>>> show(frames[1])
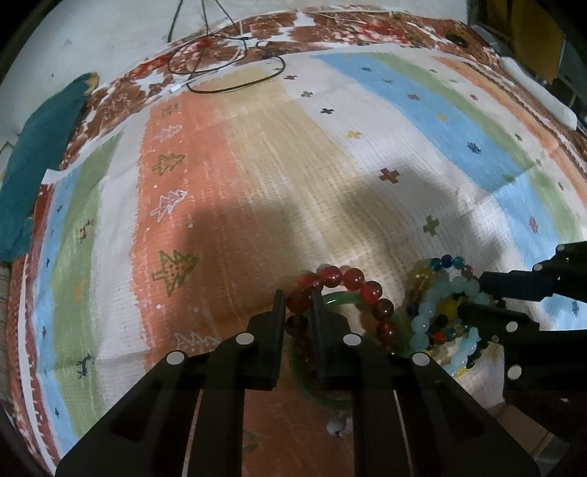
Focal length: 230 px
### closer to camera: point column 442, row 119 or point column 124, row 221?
Of point column 442, row 119 and point column 124, row 221, the lower depth value goes to point column 124, row 221.

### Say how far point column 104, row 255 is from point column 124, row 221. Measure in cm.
The distance of point column 104, row 255 from point column 124, row 221 is about 4.1 cm.

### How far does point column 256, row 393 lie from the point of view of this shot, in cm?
From the viewpoint of this photo, point column 256, row 393 is 11.1 cm away.

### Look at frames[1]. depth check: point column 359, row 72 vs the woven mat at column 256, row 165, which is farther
In terms of distance to the camera, between point column 359, row 72 and the woven mat at column 256, row 165 the larger belongs to point column 359, row 72.

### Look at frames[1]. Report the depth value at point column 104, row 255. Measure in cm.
Relative to the camera, point column 104, row 255 sits at a depth of 16.4 cm.

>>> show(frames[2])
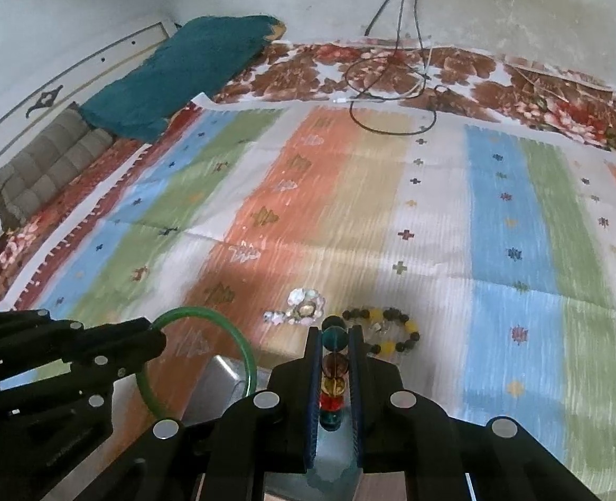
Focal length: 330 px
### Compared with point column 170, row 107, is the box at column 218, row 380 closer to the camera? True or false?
True.

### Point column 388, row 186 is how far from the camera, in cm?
The distance between the lens and point column 388, row 186 is 45.4 cm.

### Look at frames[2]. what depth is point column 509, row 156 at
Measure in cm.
Point column 509, row 156 appears at a camera distance of 48.1 cm.

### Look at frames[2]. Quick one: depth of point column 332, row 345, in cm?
The camera depth at point column 332, row 345 is 11.7 cm.

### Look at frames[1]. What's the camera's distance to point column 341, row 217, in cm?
In camera coordinates, point column 341, row 217 has a depth of 16.1 cm.

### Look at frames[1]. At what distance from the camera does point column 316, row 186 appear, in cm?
From the lens, point column 316, row 186 is about 17.5 cm away.

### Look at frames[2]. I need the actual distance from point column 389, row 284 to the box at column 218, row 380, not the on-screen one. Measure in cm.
The direct distance between point column 389, row 284 and the box at column 218, row 380 works out to 20.1 cm.

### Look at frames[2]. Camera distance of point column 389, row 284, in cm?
The estimated depth of point column 389, row 284 from the camera is 34.3 cm.

